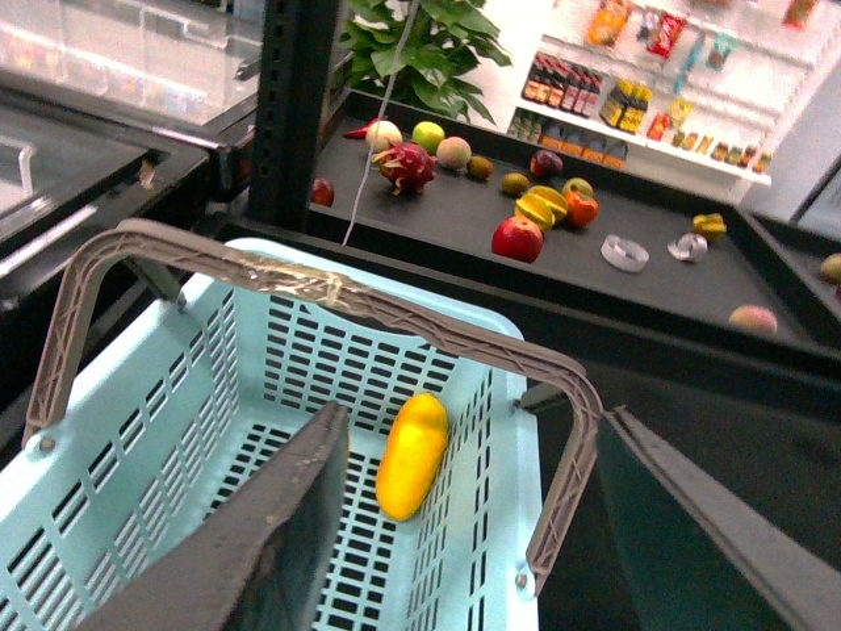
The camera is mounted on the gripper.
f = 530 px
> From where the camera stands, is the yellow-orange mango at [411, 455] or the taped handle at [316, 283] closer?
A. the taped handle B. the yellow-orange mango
A. the taped handle
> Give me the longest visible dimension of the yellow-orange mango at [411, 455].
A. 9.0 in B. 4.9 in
B. 4.9 in
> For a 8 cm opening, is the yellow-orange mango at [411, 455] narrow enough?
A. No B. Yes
B. Yes
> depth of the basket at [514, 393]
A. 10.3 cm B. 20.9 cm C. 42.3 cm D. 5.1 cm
C. 42.3 cm
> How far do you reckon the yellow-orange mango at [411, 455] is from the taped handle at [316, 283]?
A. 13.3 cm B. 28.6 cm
B. 28.6 cm
